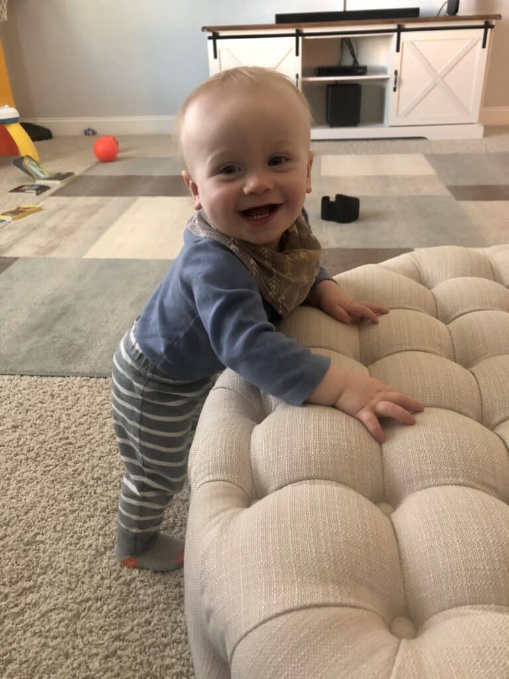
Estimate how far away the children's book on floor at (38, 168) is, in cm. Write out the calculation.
Opposite edges: (13, 159), (66, 179)
Real size ~ 25.4 cm
Size in the image = sqrt((66 - 13)**2 + (179 - 159)**2) = 57 px
Focal length ~ 570 px
Distance = focal length * real size / size in the image = 570 * 25.4 / 57 = 254.0 cm
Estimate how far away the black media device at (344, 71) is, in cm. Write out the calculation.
Opposite edges: (314, 71), (367, 69)
Real size ~ 28.1 cm
Size in the image = sqrt((367 - 314)**2 + (71 - 69)**2) = 53 px
Distance = focal length * real size / size in the image = 570 * 28.1 / 53 = 302.2 cm
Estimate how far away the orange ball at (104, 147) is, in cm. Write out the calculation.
Opposite edges: (105, 135), (105, 162)
Real size ~ 13.4 cm
Size in the image = 162 - 135 = 27 px
Distance = focal length * real size / size in the image = 570 * 13.4 / 27 = 282.9 cm
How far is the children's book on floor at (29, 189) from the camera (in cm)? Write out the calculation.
Opposite edges: (8, 192), (50, 186)
Real size ~ 18.0 cm
Size in the image = sqrt((50 - 8)**2 + (192 - 186)**2) = 42 px
Distance = focal length * real size / size in the image = 570 * 18.0 / 42 = 244.3 cm
